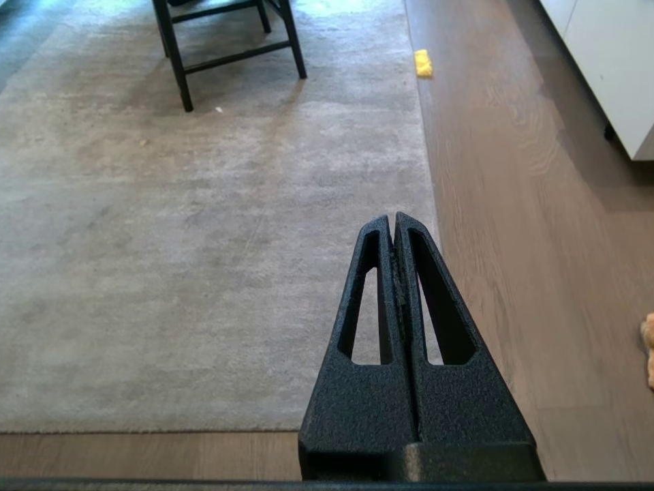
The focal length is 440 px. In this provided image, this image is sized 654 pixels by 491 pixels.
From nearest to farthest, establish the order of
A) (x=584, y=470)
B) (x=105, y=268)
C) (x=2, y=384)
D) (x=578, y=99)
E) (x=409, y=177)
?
1. (x=584, y=470)
2. (x=2, y=384)
3. (x=105, y=268)
4. (x=409, y=177)
5. (x=578, y=99)

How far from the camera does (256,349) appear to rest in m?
0.919

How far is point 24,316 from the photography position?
1.014 metres

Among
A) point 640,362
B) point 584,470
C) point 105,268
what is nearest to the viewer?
point 584,470

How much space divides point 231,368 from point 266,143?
0.695 m

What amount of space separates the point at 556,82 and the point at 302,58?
0.882 m

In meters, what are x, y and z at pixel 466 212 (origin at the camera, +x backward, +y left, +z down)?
(-1.102, -0.356, -0.083)

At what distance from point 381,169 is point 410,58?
1.930ft

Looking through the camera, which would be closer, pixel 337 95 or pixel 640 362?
pixel 640 362

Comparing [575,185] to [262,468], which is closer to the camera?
[262,468]

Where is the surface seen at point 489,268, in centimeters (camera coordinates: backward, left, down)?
(-99.4, -37.7, 5.4)

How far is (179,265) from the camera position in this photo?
1.068m

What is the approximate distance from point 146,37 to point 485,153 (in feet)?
4.639

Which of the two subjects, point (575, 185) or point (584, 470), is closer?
point (584, 470)

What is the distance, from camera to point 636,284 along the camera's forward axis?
931mm

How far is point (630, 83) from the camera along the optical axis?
102.6 cm

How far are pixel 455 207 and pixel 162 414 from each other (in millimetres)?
816

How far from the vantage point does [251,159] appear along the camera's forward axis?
50.51 inches

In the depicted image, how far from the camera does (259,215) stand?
3.761ft

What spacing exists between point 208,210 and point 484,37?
1.229 metres

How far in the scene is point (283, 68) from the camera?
5.163ft

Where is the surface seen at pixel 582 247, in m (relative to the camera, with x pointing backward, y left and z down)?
(-1.008, -0.612, 0.004)

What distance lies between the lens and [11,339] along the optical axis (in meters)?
0.981
